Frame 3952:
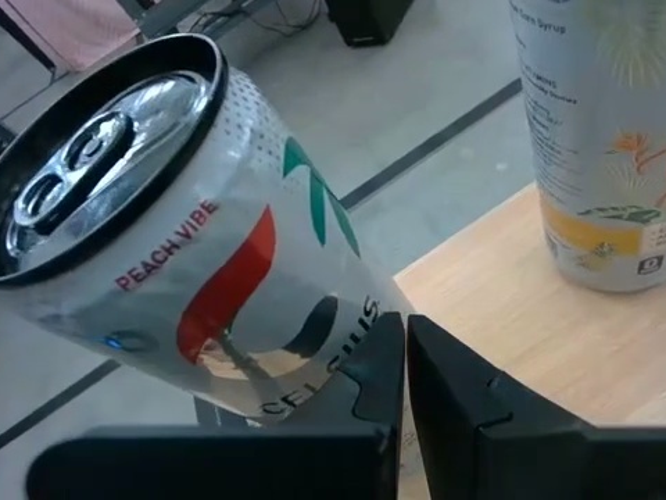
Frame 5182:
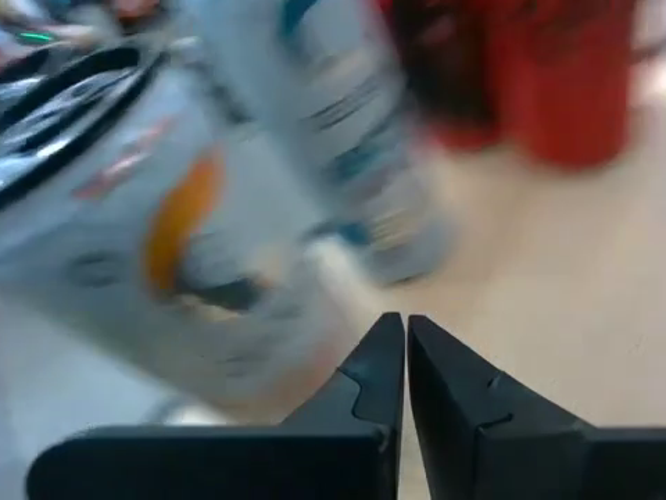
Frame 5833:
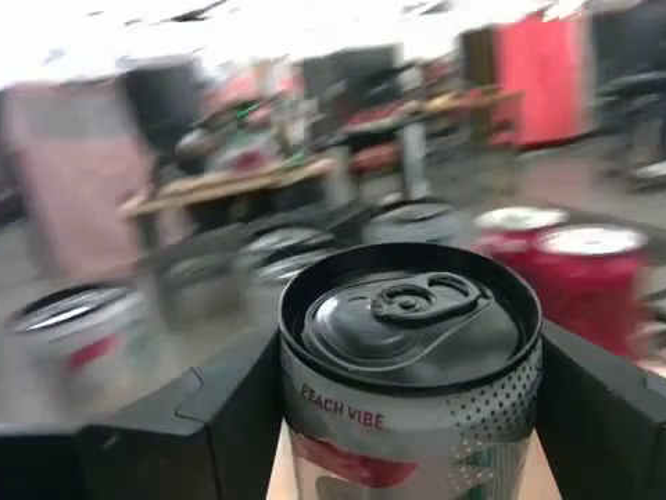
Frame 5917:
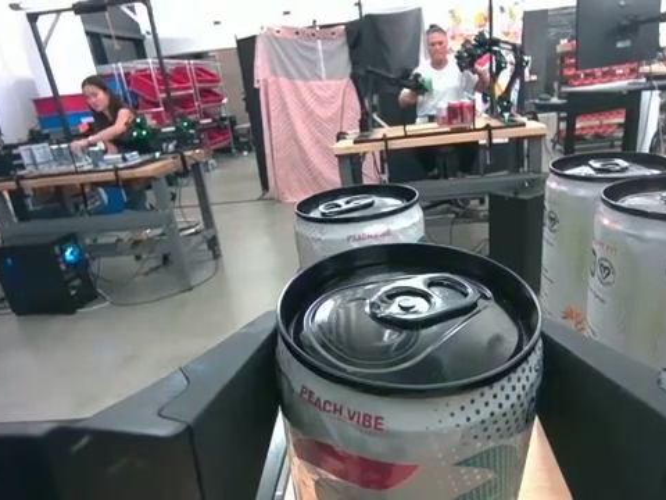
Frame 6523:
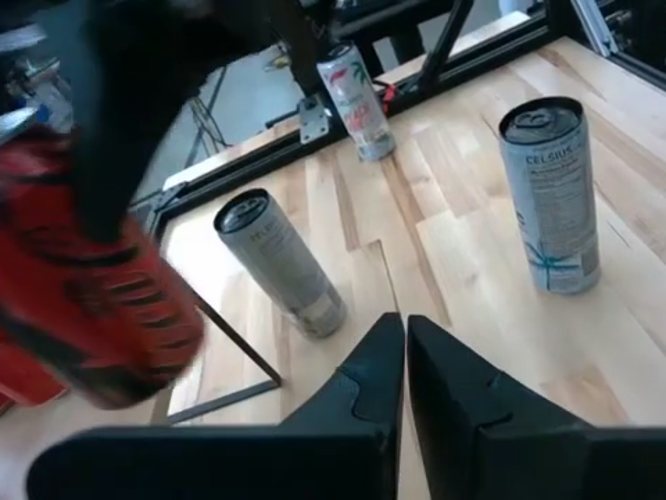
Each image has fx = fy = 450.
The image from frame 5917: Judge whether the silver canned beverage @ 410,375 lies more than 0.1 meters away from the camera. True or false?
false
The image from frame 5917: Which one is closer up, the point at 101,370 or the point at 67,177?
the point at 101,370
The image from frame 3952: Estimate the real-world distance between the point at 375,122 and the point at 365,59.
0.48 meters
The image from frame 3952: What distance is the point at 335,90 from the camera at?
2.13 meters
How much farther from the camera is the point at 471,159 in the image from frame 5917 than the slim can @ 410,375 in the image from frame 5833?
2.72 meters
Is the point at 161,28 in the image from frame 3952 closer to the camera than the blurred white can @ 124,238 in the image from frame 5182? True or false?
false
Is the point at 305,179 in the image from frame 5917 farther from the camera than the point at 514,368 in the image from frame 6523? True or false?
true
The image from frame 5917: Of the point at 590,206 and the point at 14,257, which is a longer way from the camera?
the point at 14,257
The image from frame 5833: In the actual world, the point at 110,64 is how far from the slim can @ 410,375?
4.32 meters
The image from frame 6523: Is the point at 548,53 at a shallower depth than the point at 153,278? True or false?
false
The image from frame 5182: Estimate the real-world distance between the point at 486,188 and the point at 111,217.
0.18 meters
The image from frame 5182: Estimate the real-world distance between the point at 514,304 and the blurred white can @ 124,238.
0.15 meters
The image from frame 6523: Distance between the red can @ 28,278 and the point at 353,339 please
0.31 meters
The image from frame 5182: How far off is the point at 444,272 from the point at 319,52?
0.12 meters
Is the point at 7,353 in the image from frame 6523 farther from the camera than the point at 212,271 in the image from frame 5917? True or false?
false
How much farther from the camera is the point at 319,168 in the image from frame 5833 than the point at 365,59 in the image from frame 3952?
0.63 meters
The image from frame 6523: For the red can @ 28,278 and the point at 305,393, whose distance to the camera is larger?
the point at 305,393
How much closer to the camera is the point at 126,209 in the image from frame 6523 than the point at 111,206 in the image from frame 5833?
3.97 meters
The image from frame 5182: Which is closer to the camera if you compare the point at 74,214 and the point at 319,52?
the point at 74,214
